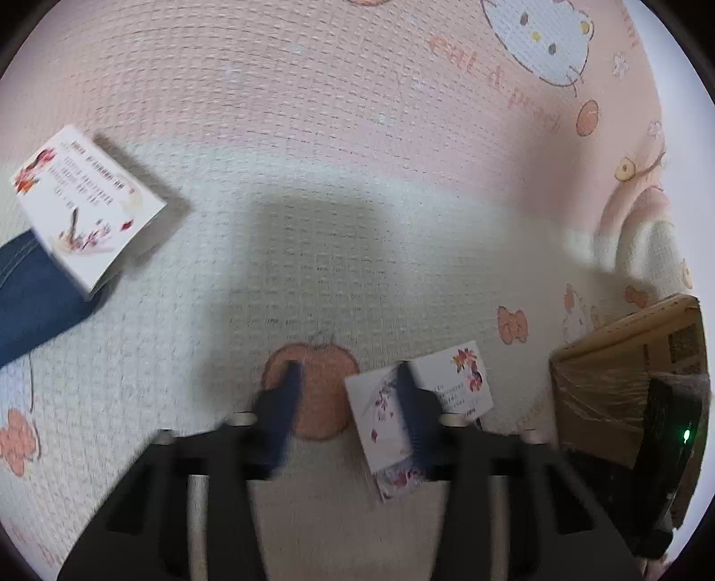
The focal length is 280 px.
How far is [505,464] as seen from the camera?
6.3cm

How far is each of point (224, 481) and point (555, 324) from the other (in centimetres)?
34.5

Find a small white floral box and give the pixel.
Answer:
(452, 380)

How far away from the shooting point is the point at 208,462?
5.8 cm

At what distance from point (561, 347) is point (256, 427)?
13.25 inches

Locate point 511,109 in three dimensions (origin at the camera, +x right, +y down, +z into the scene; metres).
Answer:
(0.160, -0.192, 0.194)

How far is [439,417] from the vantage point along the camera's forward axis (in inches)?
3.35

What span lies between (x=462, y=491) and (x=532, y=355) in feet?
0.78

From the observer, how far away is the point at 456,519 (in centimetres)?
4.3

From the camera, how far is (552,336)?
0.832ft

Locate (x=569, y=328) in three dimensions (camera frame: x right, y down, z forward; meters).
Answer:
(0.281, 0.038, 0.277)

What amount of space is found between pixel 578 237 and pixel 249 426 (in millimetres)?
559

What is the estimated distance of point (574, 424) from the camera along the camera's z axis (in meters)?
0.21

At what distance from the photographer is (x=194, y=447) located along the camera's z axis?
6.4 cm

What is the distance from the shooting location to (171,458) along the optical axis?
5.7 cm
